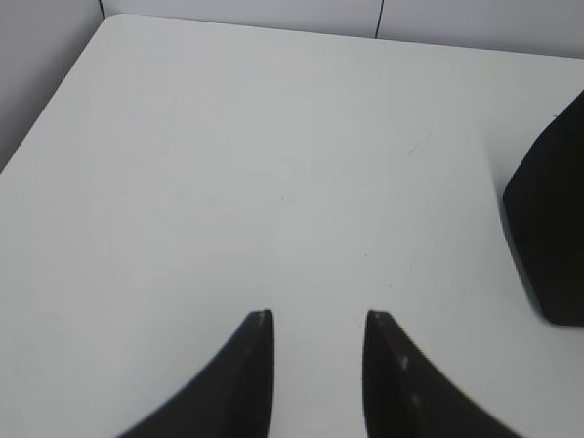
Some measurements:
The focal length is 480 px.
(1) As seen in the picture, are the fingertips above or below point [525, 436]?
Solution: In the picture, the fingertips are above point [525, 436].
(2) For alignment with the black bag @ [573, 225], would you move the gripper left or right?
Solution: That's right.
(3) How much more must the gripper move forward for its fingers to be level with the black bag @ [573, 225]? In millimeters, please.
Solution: About 234 mm, forward only.
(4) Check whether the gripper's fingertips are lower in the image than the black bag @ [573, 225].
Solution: Yes.
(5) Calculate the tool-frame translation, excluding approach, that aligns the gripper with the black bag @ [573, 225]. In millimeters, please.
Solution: Move 190 mm right and 56 mm down.
